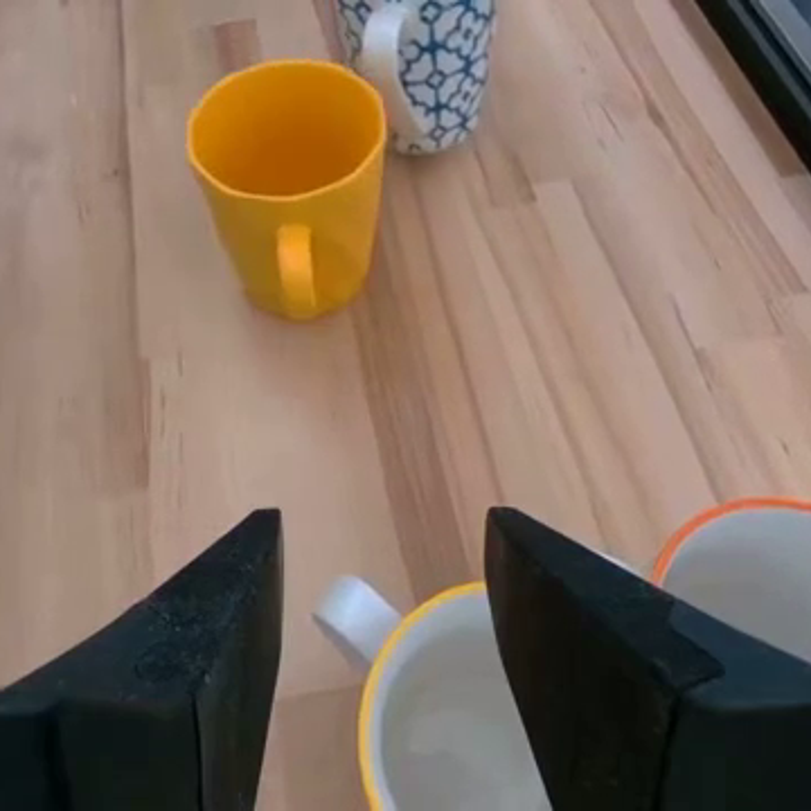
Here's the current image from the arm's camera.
Q: relative to the camera, is the patterned white mug @ (415, 41) farther or closer than the orange-rimmed white mug @ (771, 562)?
A. closer B. farther
A: B
Q: Can you confirm whether the gripper is to the right of the orange-rimmed white mug @ (771, 562)?
A. No B. Yes
A: A
Q: would sliding the gripper to the right take it further from the patterned white mug @ (415, 41)?
A. No B. Yes
A: A
Q: Compared with the orange-rimmed white mug @ (771, 562), is the yellow dotted mug @ (287, 122) further right or left in the photo?
A. left B. right
A: A
Q: quick one: does the yellow-rimmed white mug @ (447, 758) move right or left to get to the yellow dotted mug @ (287, 122)?
A. left B. right
A: A
Q: with the yellow-rimmed white mug @ (447, 758) as reference, is the orange-rimmed white mug @ (771, 562) up or down in the image
A. down B. up
A: B
Q: If you start at the yellow-rimmed white mug @ (447, 758) and move toward the yellow dotted mug @ (287, 122) in the picture, do you go down or up?
A. down B. up
A: B
Q: Measured from the orange-rimmed white mug @ (771, 562), is the patterned white mug @ (415, 41) up or down in the camera frame?
A. up B. down
A: A
